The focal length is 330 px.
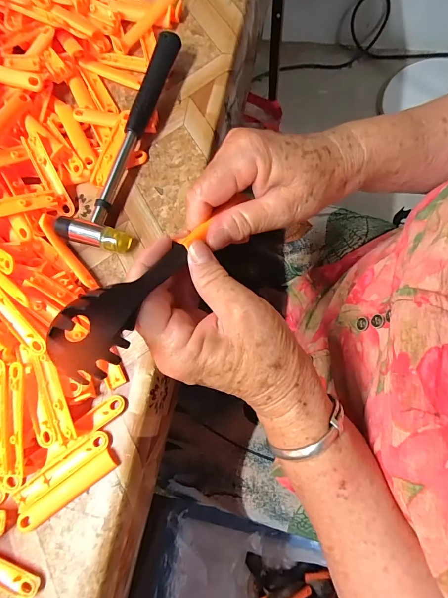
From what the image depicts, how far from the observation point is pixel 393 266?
0.28m

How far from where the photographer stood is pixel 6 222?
0.27 m

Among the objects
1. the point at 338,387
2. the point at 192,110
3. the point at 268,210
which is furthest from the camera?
the point at 192,110

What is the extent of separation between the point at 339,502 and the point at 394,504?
0.04 m

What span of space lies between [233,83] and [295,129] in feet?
3.88

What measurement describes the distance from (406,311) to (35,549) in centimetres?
28.5

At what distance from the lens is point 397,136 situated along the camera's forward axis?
9.16 inches

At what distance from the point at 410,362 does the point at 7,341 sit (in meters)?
0.27

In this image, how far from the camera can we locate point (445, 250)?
0.19 m

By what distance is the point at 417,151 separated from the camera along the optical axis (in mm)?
241

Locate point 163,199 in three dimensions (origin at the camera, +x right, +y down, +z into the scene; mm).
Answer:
(-52, -86, 287)

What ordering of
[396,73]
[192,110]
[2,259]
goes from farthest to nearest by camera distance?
[396,73], [192,110], [2,259]

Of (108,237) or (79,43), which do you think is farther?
(79,43)

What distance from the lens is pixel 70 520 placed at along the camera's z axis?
229 mm

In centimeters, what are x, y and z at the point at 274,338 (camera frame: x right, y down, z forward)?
(2.8, 2.2, 18.7)

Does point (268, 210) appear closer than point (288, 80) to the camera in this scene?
Yes

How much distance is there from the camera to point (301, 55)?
142.3 cm

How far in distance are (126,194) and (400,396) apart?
25.9 cm

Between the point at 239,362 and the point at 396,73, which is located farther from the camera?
the point at 396,73

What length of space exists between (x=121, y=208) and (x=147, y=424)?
180 mm

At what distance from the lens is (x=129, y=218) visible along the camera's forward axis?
28.7 centimetres

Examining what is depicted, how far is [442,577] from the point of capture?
0.16 metres

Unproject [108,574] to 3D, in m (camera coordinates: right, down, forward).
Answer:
(-0.077, 0.183, 0.223)
